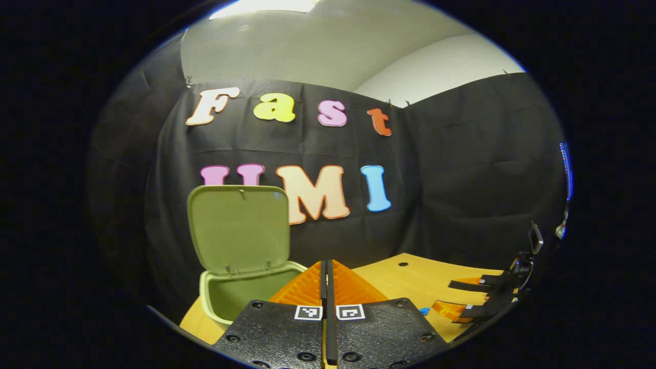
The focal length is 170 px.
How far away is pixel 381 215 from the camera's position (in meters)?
0.868

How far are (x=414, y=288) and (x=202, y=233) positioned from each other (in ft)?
2.255

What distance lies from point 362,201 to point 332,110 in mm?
612

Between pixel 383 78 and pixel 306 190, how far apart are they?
6.143 ft

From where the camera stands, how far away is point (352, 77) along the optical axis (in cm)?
170.2

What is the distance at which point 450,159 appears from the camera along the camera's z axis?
0.814 meters

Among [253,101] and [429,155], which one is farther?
[429,155]

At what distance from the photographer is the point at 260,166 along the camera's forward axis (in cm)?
66.1

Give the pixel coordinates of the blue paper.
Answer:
(424,310)

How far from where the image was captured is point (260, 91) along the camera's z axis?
718 millimetres

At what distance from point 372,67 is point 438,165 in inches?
67.49

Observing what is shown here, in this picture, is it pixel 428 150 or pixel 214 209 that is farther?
pixel 428 150

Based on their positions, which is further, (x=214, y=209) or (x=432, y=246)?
(x=432, y=246)

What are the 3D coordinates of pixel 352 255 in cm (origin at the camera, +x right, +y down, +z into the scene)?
(13.2, 38.9, 77.4)

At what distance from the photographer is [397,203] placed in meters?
0.921

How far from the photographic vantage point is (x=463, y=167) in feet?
2.443

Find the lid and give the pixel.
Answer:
(238, 228)

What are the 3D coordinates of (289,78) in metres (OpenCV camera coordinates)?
(-0.487, -1.658, 1.662)

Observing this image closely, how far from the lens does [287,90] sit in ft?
2.574
